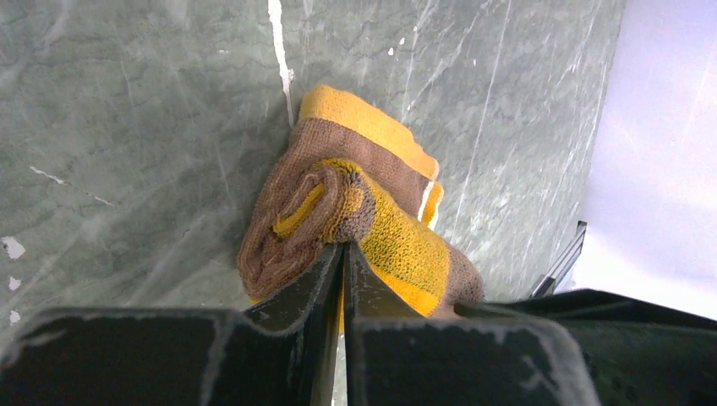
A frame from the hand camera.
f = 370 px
Question: Give the 3D distance separating the green marble table at pixel 127,127 and the rolled yellow-and-brown towel at pixel 372,228. [inches]
Answer: 3.6

Question: The spot at 441,328 and the spot at 523,138: which is further from the camera?
Answer: spot at 523,138

Question: How far is the spot at 210,119 away from the spot at 523,138 (inches)?
Answer: 12.5

Question: Tell me how far into the scene the rolled yellow-and-brown towel at pixel 372,228 sits, measured from the camera. [inches]
Answer: 5.7

Question: The green marble table at pixel 127,127 — depth (inches)?
Answer: 4.5

Question: If you stretched a string from the spot at 549,69 straight to the spot at 441,328, how long would it be (inches)?
Answer: 16.0

Question: Figure out the depth difference between the spot at 188,205 and the closer spot at 24,52
[inches]
Answer: 1.6

